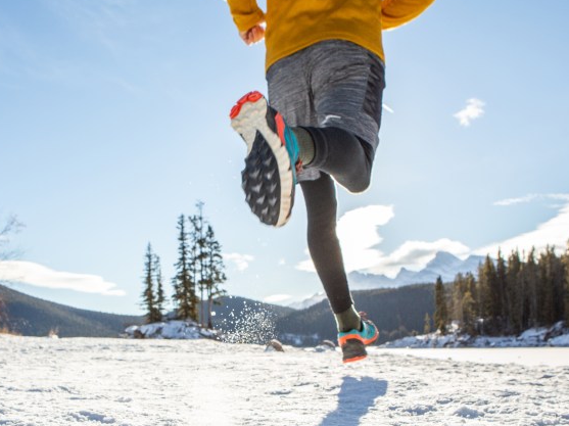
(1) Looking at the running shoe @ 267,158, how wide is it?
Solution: Approximately 0.11 m.
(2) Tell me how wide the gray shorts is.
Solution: Approximately 0.37 m.
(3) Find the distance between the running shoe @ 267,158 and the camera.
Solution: Approximately 1.28 m.
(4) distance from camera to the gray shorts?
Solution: Approximately 1.61 m.
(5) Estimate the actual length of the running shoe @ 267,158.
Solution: Approximately 0.29 m.
